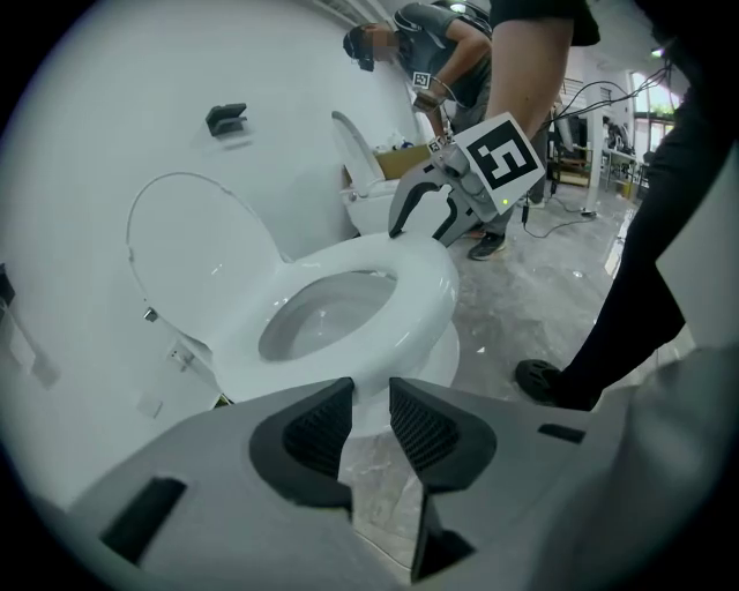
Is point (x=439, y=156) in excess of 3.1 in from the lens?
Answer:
yes
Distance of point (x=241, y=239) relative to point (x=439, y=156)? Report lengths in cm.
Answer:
51 cm
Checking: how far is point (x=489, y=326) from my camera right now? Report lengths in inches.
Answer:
25 in
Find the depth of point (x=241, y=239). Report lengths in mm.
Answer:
414 mm
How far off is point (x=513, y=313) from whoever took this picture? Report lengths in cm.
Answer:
64 cm
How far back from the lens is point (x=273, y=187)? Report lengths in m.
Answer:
0.76 m
